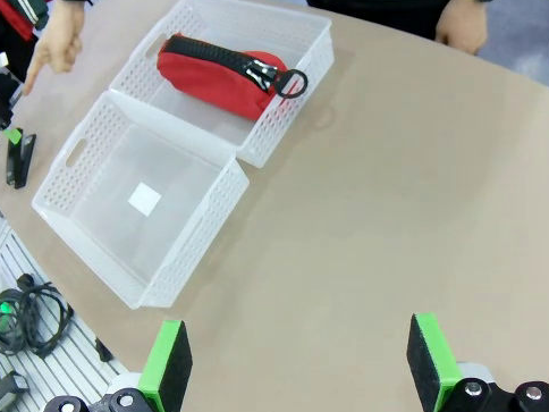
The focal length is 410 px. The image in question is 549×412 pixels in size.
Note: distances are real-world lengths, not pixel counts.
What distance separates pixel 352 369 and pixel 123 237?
36.4 centimetres

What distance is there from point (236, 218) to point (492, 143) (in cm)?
32.8

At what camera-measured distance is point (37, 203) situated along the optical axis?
56.6 centimetres

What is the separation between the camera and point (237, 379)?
44.2 cm

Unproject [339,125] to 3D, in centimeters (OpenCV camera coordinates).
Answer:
(8.3, -10.3, 51.7)

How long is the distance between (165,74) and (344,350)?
0.463 metres

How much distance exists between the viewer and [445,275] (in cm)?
40.7

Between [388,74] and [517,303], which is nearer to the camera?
[517,303]

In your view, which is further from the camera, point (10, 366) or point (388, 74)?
point (10, 366)

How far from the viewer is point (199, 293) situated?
498mm

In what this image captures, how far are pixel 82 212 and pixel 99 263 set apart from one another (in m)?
0.155

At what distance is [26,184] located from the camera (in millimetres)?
709

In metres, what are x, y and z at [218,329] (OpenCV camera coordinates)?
(-0.067, 0.146, 0.472)

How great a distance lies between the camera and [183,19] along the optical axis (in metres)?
0.637

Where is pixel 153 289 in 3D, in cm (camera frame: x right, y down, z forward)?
(-13.8, 9.5, 44.9)

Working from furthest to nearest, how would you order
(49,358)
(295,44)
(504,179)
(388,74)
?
1. (49,358)
2. (295,44)
3. (388,74)
4. (504,179)

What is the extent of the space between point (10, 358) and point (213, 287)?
0.628 metres

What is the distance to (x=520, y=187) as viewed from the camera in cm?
40.9

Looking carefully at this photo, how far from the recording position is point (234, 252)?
19.77 inches

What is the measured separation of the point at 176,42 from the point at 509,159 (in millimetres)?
458

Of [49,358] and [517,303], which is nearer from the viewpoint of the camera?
[517,303]

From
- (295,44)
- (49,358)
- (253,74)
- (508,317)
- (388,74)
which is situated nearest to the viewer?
(508,317)

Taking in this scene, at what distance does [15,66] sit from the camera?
163.4 cm
